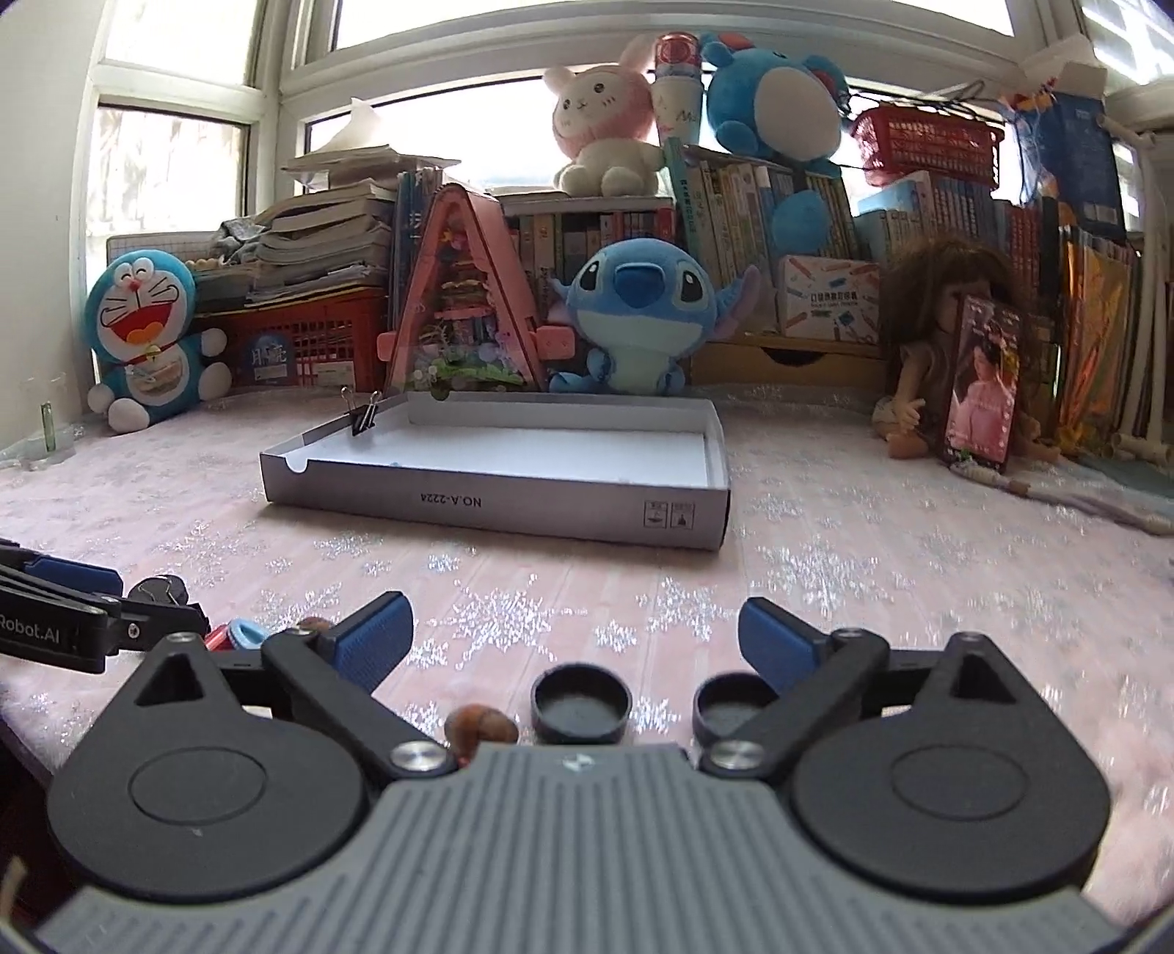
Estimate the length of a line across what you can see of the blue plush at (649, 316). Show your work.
Actual size ~ 20.9 cm
Endpoints: (550, 313), (743, 319)
Size in the image = sqrt((743 - 550)**2 + (319 - 313)**2) = 193 px
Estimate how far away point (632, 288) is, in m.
0.490
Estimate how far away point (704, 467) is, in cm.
41.1
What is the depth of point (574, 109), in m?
0.642
